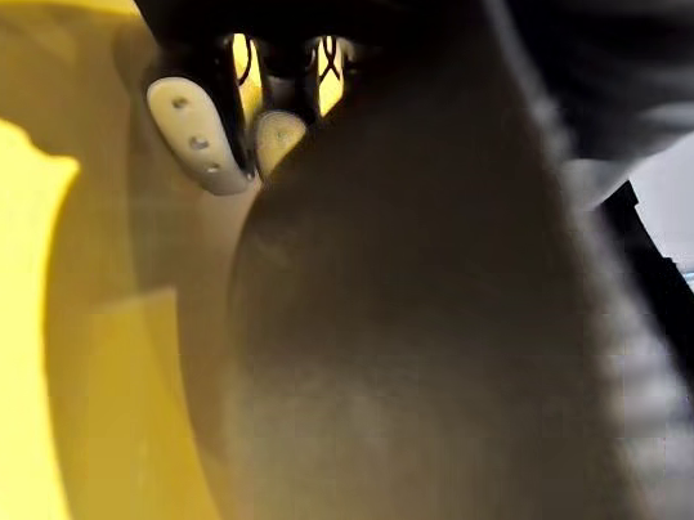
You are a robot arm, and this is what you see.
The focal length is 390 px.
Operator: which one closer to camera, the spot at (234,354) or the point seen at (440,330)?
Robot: The point seen at (440,330) is in front.
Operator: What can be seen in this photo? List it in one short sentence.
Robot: A large blurry dark grey-brown shape, bright yellow surfaces, a pale rounded piece with small dimples, a smaller pale rounded piece, and black parts at the top and right.
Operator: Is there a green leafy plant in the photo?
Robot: No, there's no green leafy plant in view.
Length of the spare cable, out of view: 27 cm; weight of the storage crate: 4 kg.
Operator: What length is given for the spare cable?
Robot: 27 cm
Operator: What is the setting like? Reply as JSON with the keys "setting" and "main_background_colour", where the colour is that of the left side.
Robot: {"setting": "unclear, blurry close-up", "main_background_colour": "yellow"}
